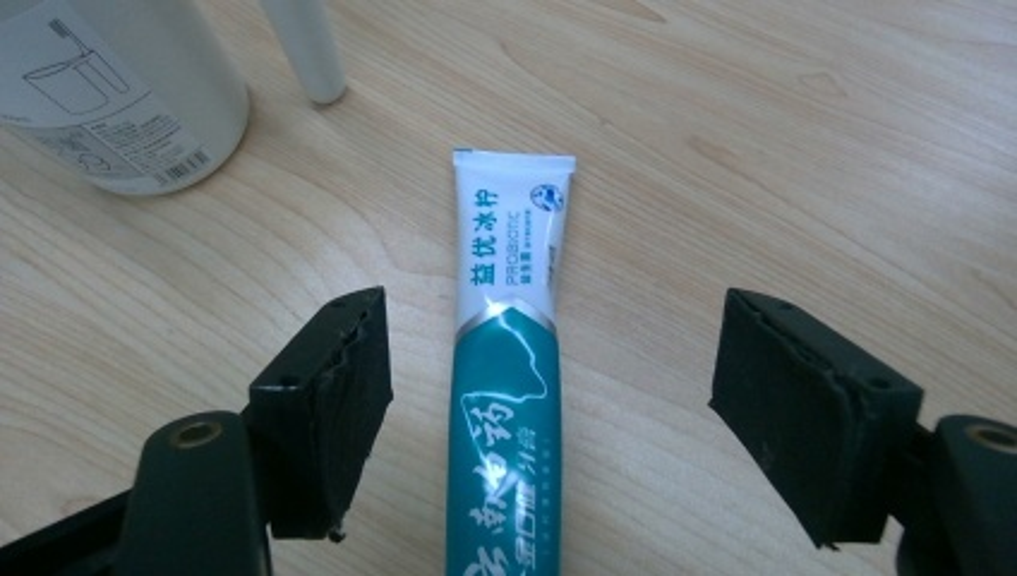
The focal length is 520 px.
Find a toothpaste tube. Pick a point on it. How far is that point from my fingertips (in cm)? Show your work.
Where the fingertips would meet: at (548, 318), depth ≈ 11.2 cm
Toothpaste tube: at (502, 538), depth ≈ 14.0 cm
Forward = object depth − fingertip depth = 14.0 − 11.2 = 2.8 cm
Right of the fingertips ≈ -1.0 cm
Down from the fingertips ≈ 6.1 cm
Straight-line distance = √(forward² + right² + down²) = √(2.8² + (-1.0)² + 6.1²) = 6.8 cm
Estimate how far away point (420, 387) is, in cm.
17.7
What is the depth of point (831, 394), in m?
0.069
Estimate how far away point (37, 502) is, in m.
0.161
